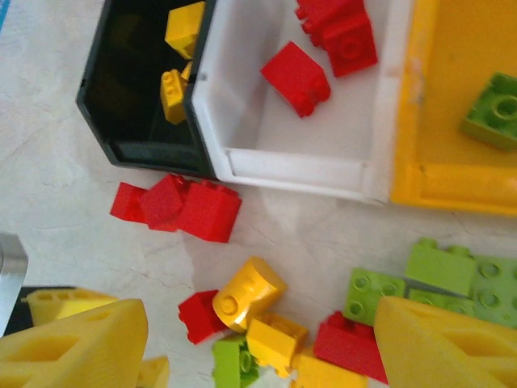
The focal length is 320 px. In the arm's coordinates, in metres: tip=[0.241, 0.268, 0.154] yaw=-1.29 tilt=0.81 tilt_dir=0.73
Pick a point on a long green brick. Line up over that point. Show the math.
Long green brick: at (447, 270)
Going straight down, the gripper lands at: (344, 292)
Error right in the image ~ 0.061 m
Error up in the image ~ 0.014 m
Image right, in the arm's axes = (cos(yaw), sin(yaw)) = (cos(-1.29), sin(-1.29)) = (0.277, -0.961)
Image up, in the arm's axes = (-sin(yaw), cos(yaw)) = (0.961, 0.277)
Move = error right * image right + error up * image up = 0.061 * (0.277, -0.961) + 0.014 * (0.961, 0.277) = (0.030, -0.055) m
Goal = tip + move = (0.241, 0.268) + (0.030, -0.055) = (0.271, 0.213) m
Length of the move = sqrt(0.030**2 + (-0.055)**2) = 0.063 m
Lined up before the move (within 0.02 m)? 0.063 >= 0.02, so no
